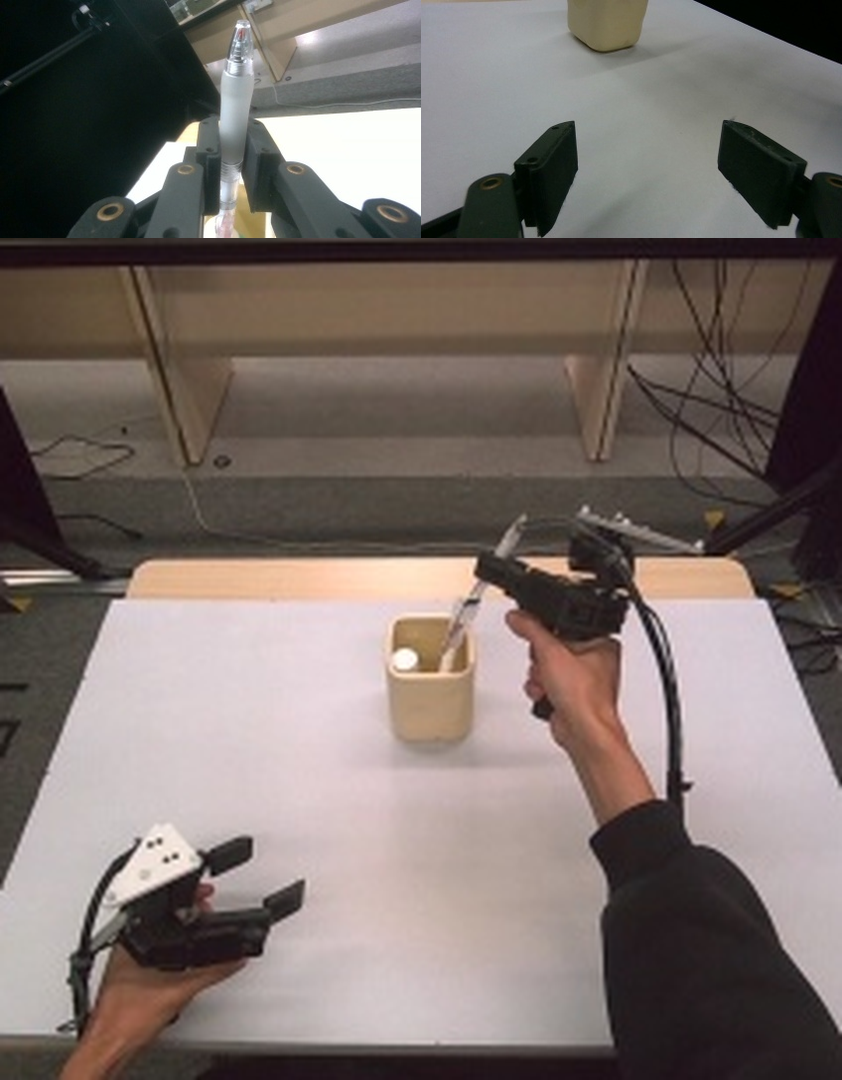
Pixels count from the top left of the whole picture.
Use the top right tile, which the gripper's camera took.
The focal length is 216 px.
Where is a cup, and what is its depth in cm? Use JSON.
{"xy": [607, 23], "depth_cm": 24.9}
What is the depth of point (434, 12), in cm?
28.2
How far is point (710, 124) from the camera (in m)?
0.22
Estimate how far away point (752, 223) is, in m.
0.15
